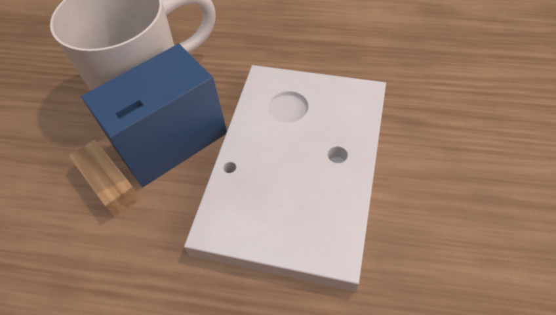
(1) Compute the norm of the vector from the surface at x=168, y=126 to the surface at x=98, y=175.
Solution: 2.3 inches.
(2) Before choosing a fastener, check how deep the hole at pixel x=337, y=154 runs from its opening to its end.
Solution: 0.5 inches.
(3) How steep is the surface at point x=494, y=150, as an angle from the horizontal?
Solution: 0 deg.
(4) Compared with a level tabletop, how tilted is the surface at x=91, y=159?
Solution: 0 deg.
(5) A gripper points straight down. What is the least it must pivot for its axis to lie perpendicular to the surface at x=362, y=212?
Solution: 0 deg.
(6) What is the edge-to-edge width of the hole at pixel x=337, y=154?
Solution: 0.5 inches.
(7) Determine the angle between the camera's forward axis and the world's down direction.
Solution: 34 deg.
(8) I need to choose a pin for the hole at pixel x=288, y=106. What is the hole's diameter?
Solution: 1.2 inches.
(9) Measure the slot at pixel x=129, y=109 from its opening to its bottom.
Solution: 0.2 inches.
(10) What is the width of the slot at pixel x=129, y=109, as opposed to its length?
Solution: 0.2 inches.
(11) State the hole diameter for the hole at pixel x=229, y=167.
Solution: 0.4 inches.
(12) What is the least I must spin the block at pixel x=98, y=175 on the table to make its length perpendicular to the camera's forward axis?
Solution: 49 deg.
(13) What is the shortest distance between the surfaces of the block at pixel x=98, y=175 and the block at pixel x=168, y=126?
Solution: 0.2 inches.
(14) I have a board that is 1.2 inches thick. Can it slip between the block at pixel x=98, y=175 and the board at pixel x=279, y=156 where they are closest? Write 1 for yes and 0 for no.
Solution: 1
